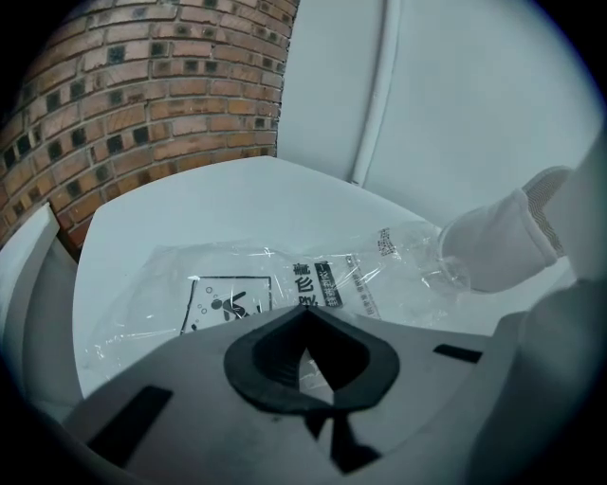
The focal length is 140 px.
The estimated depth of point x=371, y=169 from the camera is 410 millimeters.
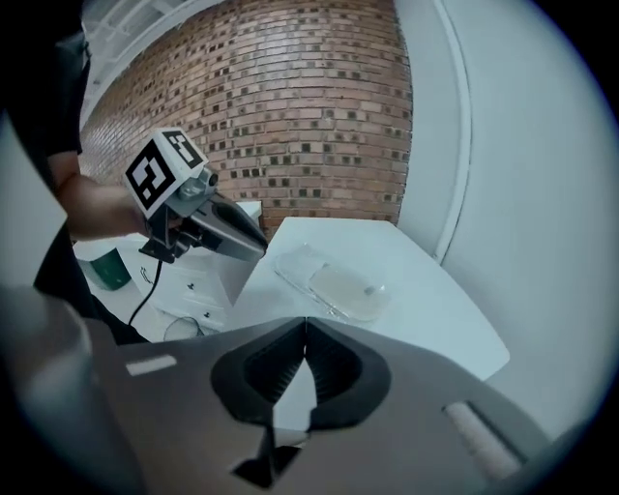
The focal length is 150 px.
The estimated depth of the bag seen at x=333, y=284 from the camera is 315 millimeters.
